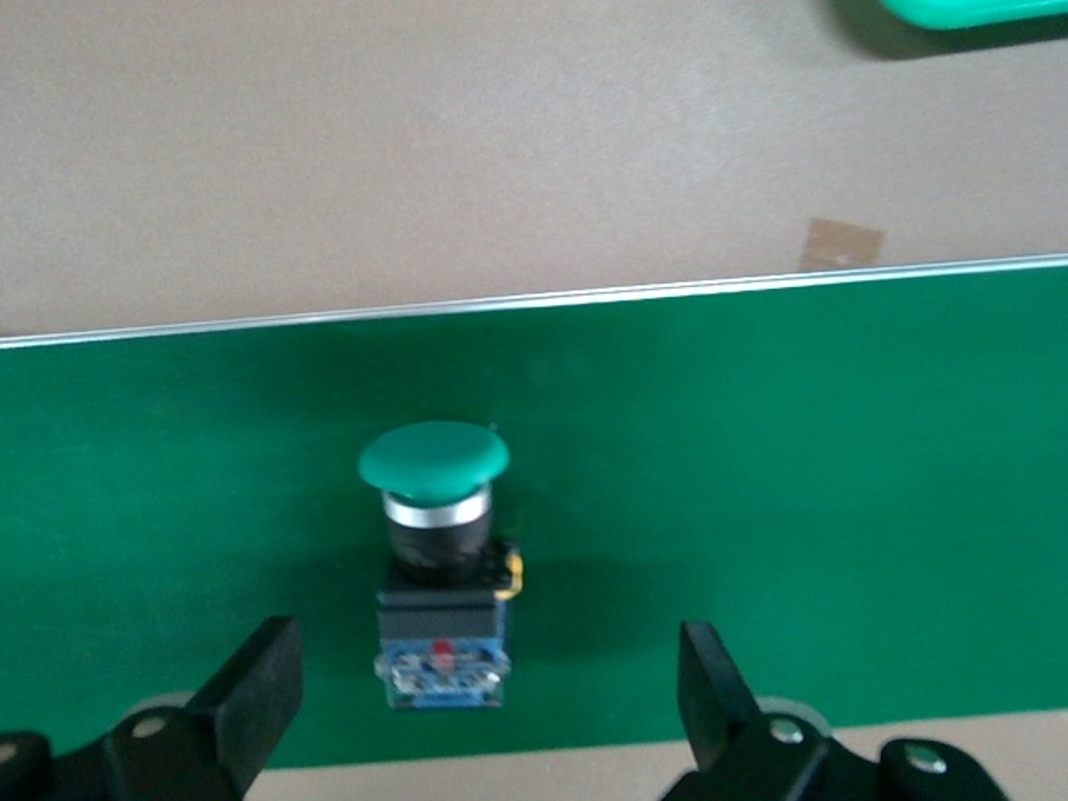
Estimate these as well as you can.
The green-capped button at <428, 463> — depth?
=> ~6.9 in
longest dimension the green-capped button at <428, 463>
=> ~1.6 in
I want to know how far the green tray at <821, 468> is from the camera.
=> ~7.5 in
